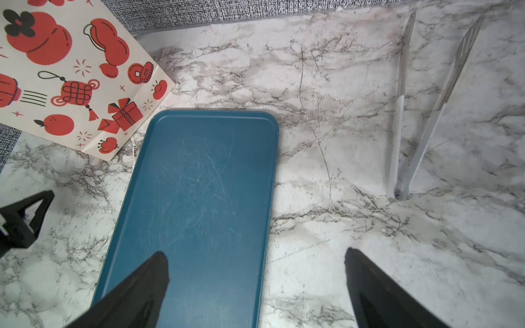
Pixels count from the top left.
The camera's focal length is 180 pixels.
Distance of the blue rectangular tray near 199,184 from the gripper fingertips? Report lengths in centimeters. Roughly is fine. 25 cm
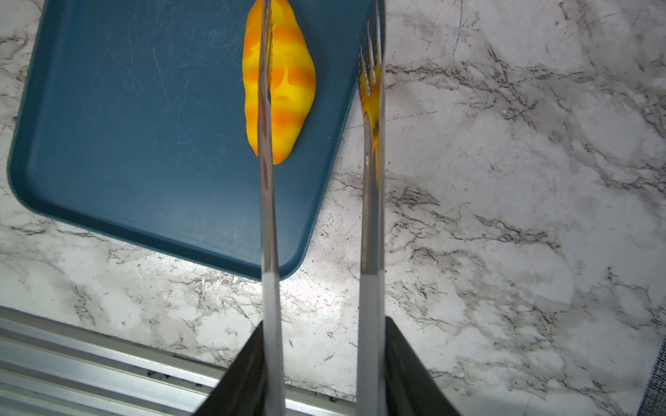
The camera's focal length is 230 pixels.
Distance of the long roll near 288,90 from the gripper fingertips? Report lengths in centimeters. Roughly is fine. 17 cm
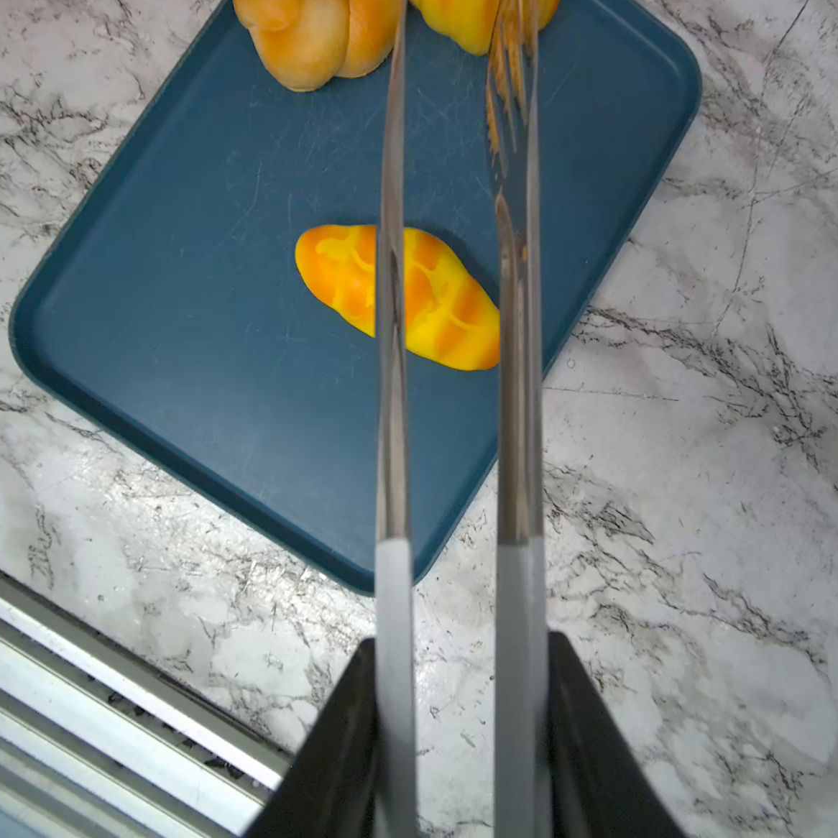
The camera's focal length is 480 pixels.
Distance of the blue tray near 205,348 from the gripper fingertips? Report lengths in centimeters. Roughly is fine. 25 cm
